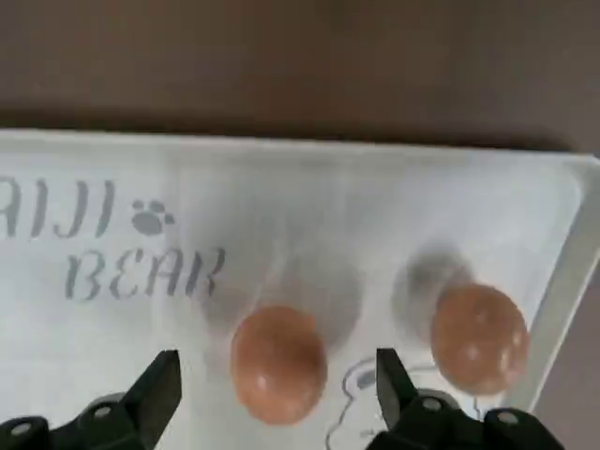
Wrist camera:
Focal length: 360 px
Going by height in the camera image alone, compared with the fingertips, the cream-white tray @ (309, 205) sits higher.
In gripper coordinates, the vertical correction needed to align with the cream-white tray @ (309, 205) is 63 mm up.
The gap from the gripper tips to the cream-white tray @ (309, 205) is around 65 mm.
